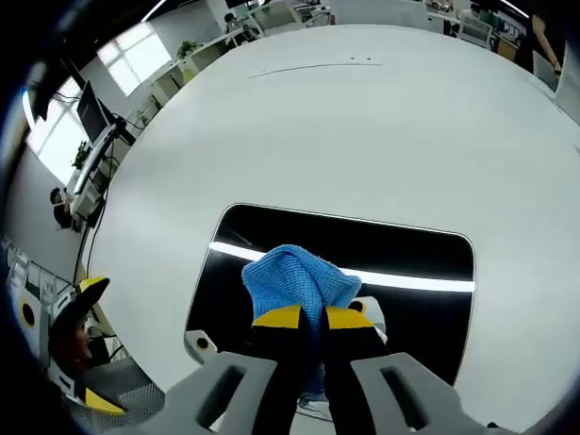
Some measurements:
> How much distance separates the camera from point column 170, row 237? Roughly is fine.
Looks like 21cm.
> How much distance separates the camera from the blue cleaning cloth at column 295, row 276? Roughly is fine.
Looks like 11cm.
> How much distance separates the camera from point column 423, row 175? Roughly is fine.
Looks like 15cm.
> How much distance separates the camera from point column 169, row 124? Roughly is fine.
Looks like 40cm.
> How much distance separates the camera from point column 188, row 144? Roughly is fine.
Looks like 29cm.
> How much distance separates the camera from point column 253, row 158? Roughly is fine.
Looks like 22cm.
